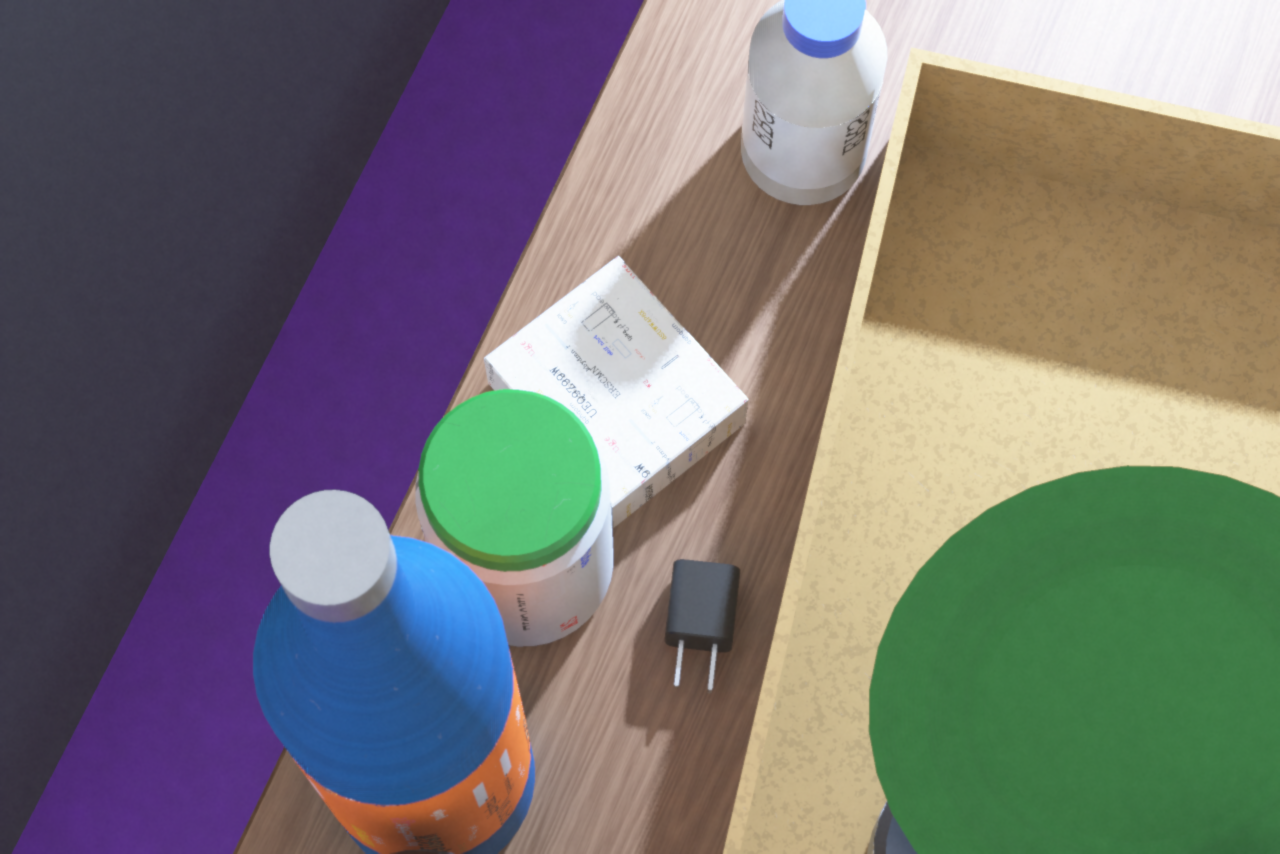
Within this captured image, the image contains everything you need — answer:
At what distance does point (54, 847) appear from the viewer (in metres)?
1.601

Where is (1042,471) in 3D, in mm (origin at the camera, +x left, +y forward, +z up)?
(-158, 888, -17)

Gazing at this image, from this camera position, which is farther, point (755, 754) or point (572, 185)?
point (572, 185)

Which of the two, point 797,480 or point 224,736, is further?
point 224,736

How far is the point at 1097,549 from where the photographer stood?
2.474ft

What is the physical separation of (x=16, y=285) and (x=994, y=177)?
1.913 feet

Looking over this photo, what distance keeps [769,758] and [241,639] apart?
871 millimetres

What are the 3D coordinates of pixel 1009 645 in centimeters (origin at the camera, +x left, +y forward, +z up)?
(-12.6, 77.3, -7.5)

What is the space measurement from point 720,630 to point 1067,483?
0.537ft

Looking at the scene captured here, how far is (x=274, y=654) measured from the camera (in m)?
0.653

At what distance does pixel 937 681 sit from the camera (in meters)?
0.773

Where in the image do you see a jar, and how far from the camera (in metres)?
[521,509], 0.768 metres

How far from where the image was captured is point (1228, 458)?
0.890 metres

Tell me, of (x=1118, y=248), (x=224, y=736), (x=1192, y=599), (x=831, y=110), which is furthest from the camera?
(x=224, y=736)

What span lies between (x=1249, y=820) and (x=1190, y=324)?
220mm

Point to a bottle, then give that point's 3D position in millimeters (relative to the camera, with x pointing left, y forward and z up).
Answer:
(392, 683), at (69, 630, -71)

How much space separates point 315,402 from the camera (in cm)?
171.4

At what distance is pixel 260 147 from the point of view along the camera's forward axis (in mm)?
1536

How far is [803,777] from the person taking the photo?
2.780 feet
